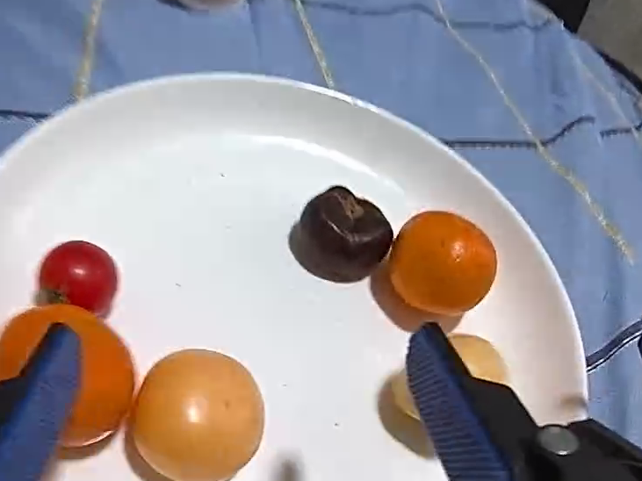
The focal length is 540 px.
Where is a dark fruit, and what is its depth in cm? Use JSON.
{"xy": [341, 236], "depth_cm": 22.1}
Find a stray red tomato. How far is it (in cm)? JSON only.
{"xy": [77, 272], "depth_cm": 17.7}
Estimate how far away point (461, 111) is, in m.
0.359
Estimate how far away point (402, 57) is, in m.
0.391
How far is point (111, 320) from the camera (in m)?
0.197
